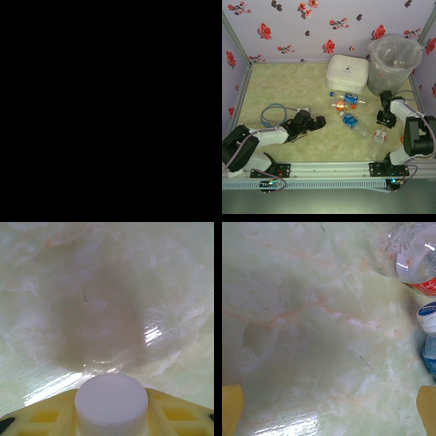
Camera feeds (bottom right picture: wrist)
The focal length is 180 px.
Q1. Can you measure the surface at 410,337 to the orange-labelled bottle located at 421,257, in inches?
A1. Around 3.6 in

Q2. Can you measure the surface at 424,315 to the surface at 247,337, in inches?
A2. Around 6.6 in

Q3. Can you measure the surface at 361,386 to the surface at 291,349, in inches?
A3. Around 2.9 in

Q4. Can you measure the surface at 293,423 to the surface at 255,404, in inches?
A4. Around 1.2 in

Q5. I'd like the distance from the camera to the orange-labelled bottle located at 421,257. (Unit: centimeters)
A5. Around 14.3 cm

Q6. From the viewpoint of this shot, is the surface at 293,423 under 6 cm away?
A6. No

